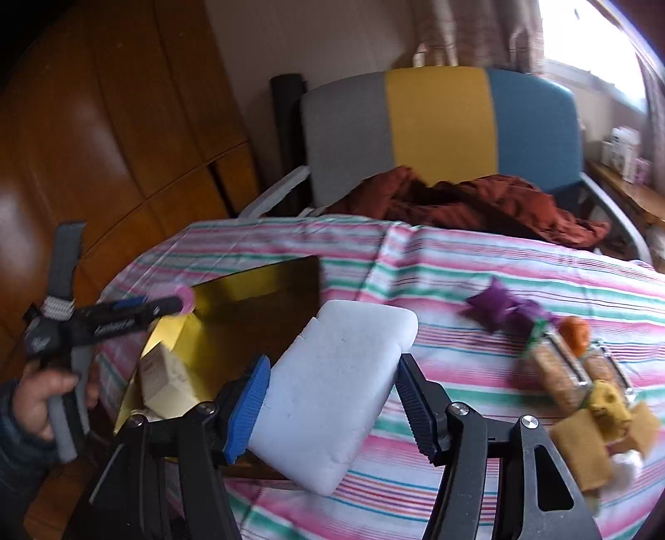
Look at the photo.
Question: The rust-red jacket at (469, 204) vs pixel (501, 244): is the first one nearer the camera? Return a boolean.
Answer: False

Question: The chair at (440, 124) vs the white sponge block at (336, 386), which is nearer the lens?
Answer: white sponge block

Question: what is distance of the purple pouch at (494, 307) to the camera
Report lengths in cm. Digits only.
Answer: 25.6

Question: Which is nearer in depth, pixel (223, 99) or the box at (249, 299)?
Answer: box at (249, 299)

